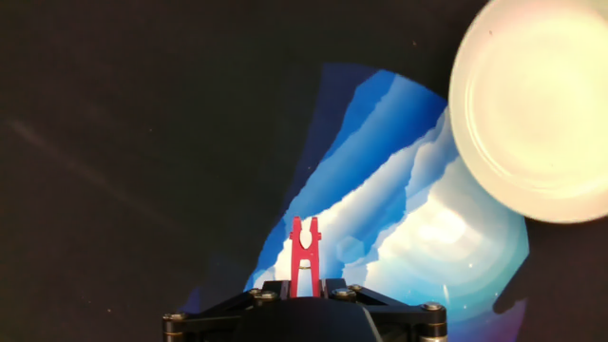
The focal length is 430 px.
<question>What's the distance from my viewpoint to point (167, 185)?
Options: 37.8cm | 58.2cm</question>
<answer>37.8cm</answer>
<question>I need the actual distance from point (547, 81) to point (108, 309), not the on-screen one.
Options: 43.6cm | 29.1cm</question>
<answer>43.6cm</answer>
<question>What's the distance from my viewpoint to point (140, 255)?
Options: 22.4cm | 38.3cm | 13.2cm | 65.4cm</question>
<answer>38.3cm</answer>
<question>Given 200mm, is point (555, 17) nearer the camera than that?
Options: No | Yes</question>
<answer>No</answer>
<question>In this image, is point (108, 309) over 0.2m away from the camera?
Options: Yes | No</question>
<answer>Yes</answer>
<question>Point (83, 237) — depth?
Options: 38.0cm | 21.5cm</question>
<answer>38.0cm</answer>
